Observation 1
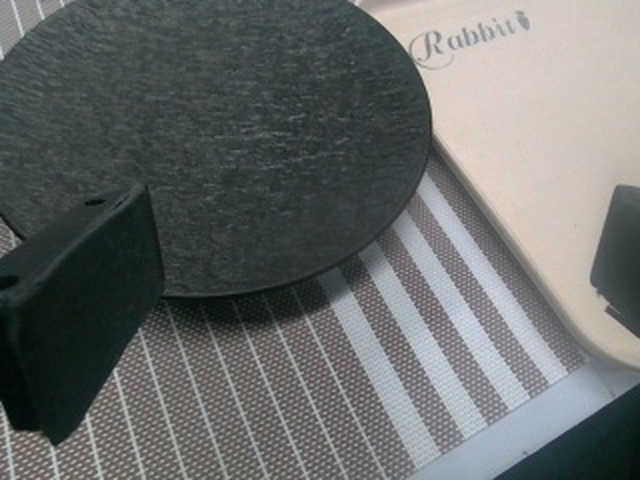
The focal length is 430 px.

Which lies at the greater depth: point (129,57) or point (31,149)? point (129,57)
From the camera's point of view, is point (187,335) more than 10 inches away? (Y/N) N
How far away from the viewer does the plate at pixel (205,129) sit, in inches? 8.5 inches
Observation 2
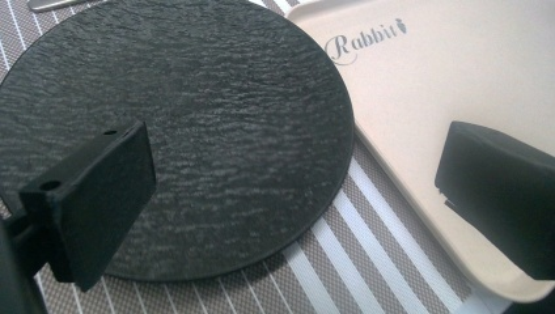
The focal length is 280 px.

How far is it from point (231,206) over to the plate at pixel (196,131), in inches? 2.1 inches
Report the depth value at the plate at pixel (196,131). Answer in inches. 6.9 inches
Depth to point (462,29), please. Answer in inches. 11.2 inches
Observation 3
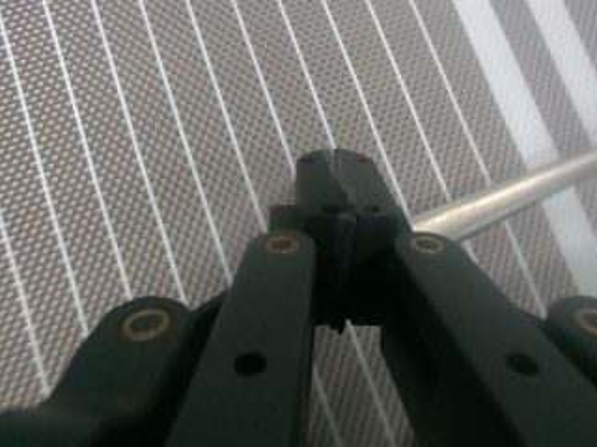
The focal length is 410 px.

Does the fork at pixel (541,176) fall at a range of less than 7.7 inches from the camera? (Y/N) Y
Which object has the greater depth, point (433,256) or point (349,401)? point (349,401)
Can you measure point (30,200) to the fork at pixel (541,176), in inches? 5.4 inches
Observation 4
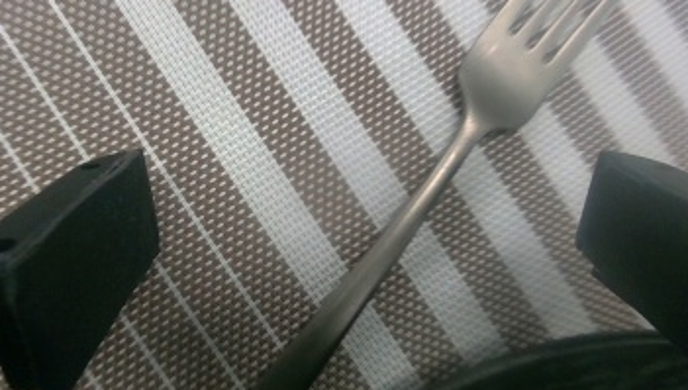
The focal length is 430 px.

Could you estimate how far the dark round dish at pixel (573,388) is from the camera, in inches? 3.4 inches
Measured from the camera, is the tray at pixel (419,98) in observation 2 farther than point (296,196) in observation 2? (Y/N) Y
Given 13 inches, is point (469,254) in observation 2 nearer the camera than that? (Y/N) Y
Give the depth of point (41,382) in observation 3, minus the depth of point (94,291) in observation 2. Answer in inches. -1.6 inches
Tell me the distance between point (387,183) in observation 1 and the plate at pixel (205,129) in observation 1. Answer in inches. 3.7 inches
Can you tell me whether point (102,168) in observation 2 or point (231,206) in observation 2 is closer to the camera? point (102,168) in observation 2
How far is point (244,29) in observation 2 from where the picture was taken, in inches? 8.5 inches
